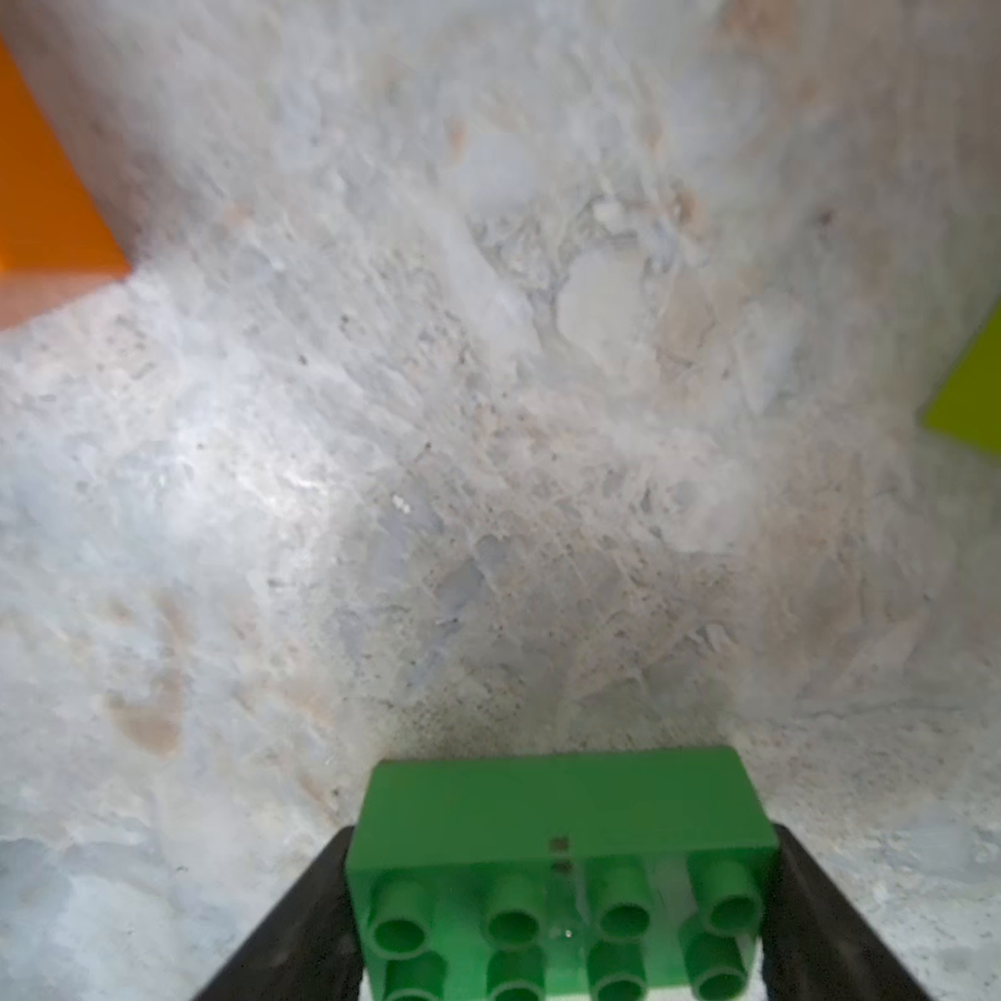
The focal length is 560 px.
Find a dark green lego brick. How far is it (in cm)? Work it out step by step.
Pixel: (573, 873)
Opposite edges: (347, 874), (770, 874)
Apparent size = 770 - 347 = 423 px
True size: about 6.1 cm
Distance from the camera = focal length * true size / apparent size = 560 * 6.1 / 423 = 8.1 cm
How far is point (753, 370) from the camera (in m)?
0.077
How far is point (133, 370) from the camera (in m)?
0.073
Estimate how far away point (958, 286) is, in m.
0.074
